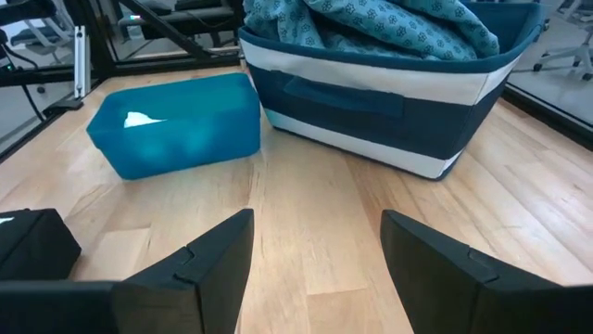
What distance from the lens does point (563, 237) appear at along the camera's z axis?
0.248 m

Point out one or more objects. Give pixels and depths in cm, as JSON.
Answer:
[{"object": "basket", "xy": [371, 121], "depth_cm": 29.9}, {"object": "bin", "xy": [176, 130], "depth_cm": 32.2}]

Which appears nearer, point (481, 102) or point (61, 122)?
point (481, 102)

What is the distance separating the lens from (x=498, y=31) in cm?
39.9

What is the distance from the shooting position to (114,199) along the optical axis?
1.064ft

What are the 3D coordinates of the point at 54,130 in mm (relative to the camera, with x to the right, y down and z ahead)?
(-384, -60, 472)

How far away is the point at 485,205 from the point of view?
0.929 feet

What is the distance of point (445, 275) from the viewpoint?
0.228 ft

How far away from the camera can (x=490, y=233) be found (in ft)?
0.841

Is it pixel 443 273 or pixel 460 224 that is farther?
pixel 460 224

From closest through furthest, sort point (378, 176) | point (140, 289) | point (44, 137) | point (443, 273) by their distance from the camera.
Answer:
point (140, 289) → point (443, 273) → point (378, 176) → point (44, 137)

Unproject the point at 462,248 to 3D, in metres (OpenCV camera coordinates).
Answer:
(0.042, 0.020, 0.074)

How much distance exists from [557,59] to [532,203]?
385.6 cm

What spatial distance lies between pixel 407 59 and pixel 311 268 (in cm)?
18.2

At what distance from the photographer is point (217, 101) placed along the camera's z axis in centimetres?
43.2

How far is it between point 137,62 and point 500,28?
2.370ft

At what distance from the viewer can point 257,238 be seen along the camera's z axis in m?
0.268

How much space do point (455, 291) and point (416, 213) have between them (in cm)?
22.9
